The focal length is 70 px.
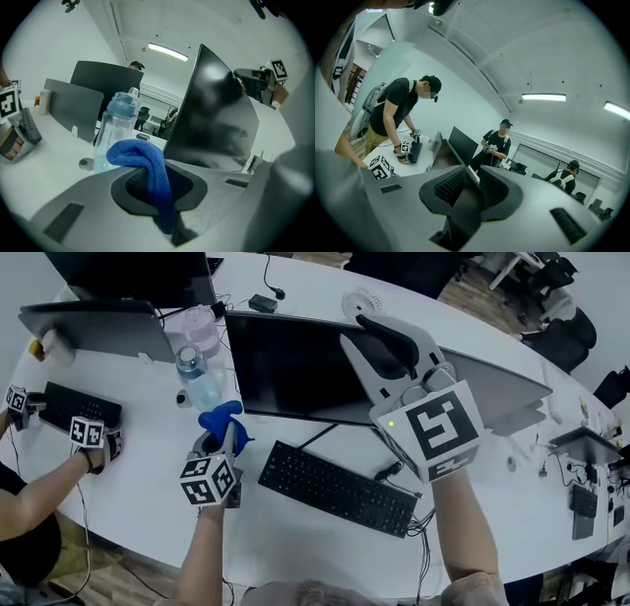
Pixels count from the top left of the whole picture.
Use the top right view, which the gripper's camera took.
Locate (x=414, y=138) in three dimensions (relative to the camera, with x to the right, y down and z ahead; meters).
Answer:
(-0.808, 0.153, 0.868)

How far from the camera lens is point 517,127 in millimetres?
3132

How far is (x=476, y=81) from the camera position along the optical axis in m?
2.348

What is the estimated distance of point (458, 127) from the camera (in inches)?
87.00

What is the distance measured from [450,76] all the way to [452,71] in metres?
0.170

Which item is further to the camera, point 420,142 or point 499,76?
point 499,76

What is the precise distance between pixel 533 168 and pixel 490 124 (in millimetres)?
2483

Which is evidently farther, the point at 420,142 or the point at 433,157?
the point at 420,142

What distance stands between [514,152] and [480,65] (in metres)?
3.726

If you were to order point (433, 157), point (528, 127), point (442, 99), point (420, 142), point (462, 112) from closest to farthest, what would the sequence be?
point (433, 157)
point (420, 142)
point (442, 99)
point (462, 112)
point (528, 127)

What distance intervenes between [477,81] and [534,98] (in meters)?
1.888

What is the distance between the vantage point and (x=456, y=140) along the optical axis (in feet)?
2.847

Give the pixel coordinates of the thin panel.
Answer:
[462,209]

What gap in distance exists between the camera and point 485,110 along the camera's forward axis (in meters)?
2.702

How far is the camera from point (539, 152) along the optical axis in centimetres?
226.4

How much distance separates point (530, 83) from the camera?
1.793 m

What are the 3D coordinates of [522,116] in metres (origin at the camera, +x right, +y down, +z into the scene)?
(2.349, -0.525, 3.102)

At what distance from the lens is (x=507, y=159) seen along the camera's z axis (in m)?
2.823
